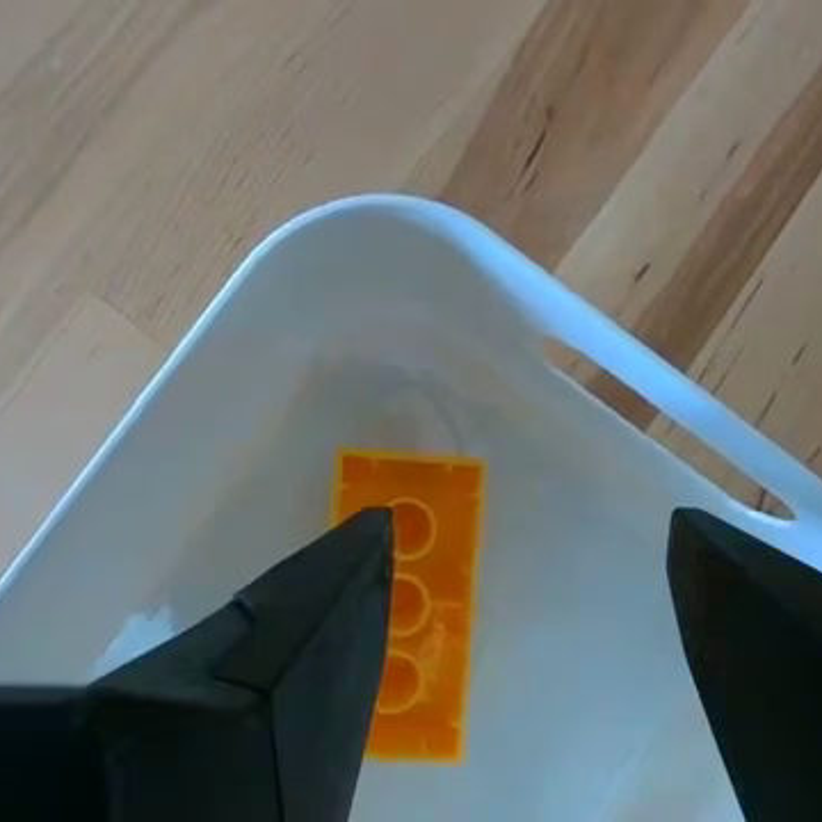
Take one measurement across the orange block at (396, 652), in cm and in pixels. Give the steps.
Physical size ≈ 6.2 cm
Endpoints: (389, 759), (411, 456)
Size in the image = √((411 − 389)² + (759 − 456)²) = 304 px
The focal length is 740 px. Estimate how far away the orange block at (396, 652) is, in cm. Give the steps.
Depth = focal length × physical size ÷ size in the image = 740 × 6.2 ÷ 304 = 15.1 cm
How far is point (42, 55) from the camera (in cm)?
17.6
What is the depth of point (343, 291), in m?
0.19
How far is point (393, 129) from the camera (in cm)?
18.9
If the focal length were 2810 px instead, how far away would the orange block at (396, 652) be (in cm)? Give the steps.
Depth = focal length × physical size ÷ size in the image = 2810 × 6.2 ÷ 304 = 57.3 cm
